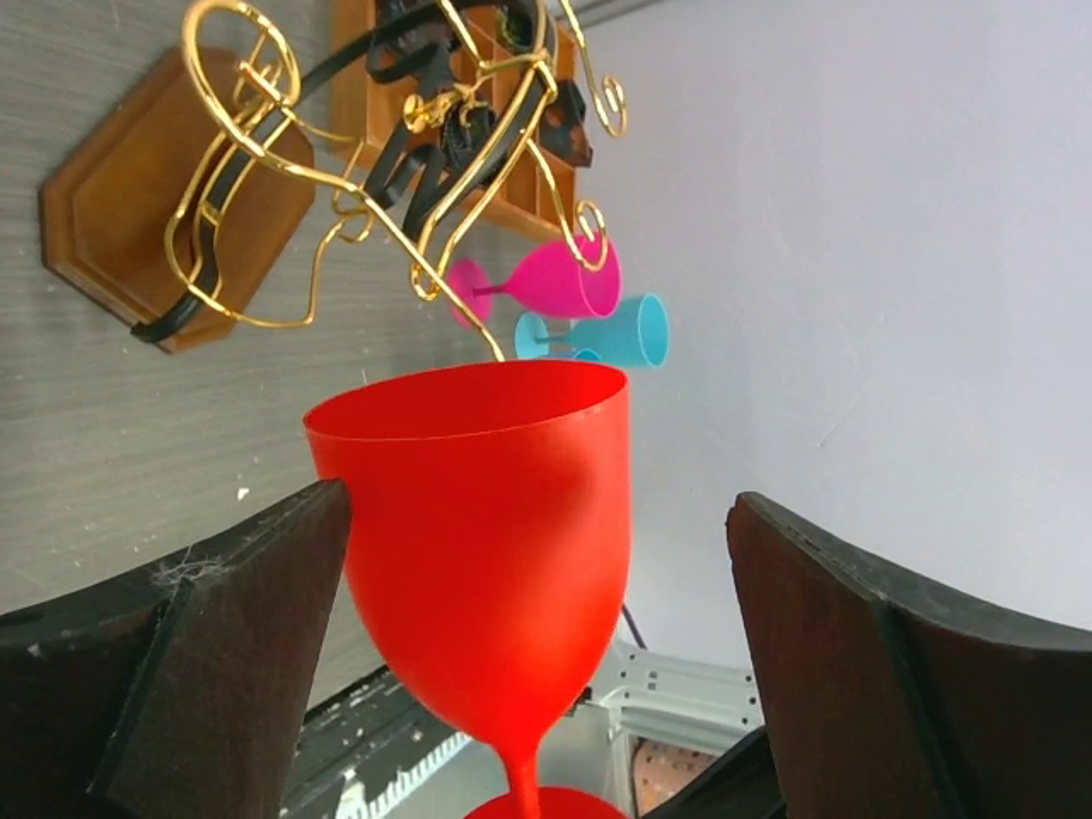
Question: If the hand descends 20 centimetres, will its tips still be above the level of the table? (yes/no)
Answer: yes

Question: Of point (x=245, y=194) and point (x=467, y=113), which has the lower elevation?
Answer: point (x=245, y=194)

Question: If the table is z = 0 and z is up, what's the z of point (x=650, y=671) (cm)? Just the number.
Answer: 20.6

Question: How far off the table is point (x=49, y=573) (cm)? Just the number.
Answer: 0.0

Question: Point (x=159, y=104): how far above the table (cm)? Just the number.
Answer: 1.6

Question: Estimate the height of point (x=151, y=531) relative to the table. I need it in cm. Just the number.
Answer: 0.0

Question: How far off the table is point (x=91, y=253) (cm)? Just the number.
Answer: 1.6

